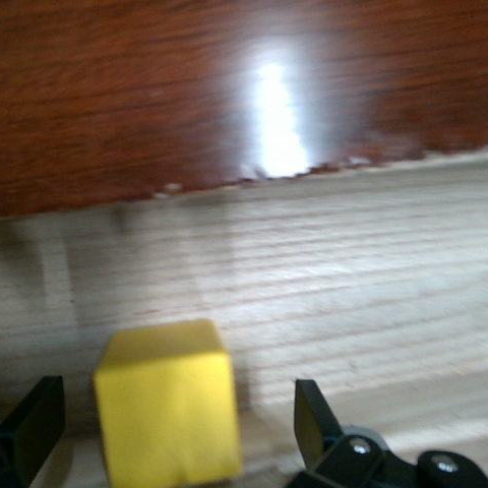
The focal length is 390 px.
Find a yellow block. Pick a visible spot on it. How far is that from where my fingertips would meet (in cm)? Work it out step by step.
Where the fingertips would meet: at (183, 388), depth: about 16.4 cm
Yellow block: at (164, 376), depth: about 14.6 cm
Ahead = object depth - fingertip depth = 14.6 - 16.4 = -1.8 cm
Right of the fingertips: about -0.6 cm
Down from the fingertips: about -1.1 cm
Total distance = sqrt(ahead^2 + right^2 + down^2) = sqrt((-1.8)^2 + (-0.6)^2 + (-1.1)^2) = 2.2 cm
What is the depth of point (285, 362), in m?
0.198
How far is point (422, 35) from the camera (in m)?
0.093
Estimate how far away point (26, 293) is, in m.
0.183
